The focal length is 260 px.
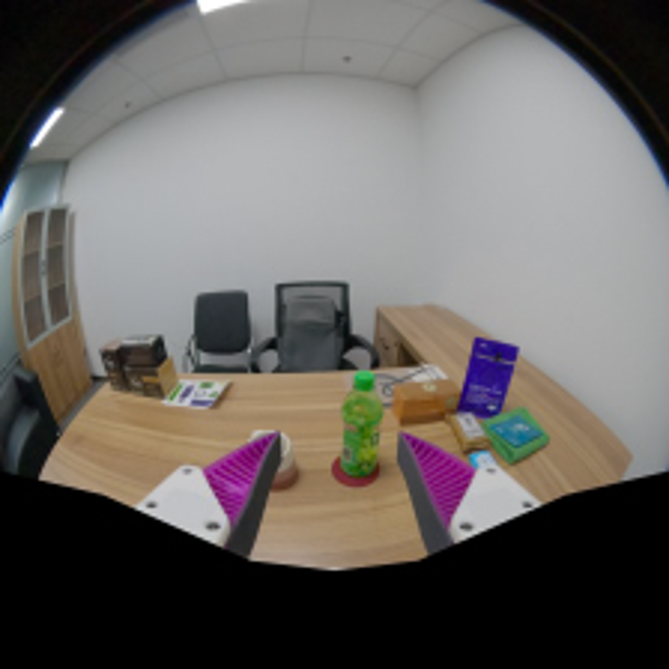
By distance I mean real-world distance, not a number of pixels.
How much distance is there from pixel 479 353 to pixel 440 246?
1.180 meters

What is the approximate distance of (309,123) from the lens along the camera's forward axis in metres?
1.344

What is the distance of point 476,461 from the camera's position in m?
0.398

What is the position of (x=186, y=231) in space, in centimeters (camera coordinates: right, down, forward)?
(-104.2, -70.8, 150.0)

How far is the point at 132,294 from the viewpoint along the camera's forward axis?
1.579 meters

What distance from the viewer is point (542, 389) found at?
24.71 inches

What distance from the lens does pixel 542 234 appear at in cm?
69.3

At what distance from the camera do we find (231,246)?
62.51 inches

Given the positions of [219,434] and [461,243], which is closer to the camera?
[219,434]

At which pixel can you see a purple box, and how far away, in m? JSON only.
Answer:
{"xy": [491, 374], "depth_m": 0.532}

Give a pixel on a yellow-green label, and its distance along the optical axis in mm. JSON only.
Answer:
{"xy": [362, 425], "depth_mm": 368}

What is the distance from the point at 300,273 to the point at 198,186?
983mm

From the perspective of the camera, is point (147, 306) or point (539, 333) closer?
point (539, 333)

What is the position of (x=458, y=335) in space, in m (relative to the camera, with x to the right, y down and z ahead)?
(0.554, 0.013, 1.095)

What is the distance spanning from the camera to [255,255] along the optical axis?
1.634 m

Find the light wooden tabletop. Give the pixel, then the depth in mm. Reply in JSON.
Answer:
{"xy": [150, 443], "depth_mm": 435}

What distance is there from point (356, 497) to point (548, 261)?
98.1 centimetres

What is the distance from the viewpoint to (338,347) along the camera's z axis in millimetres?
1361

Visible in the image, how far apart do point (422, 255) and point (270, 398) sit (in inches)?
60.86
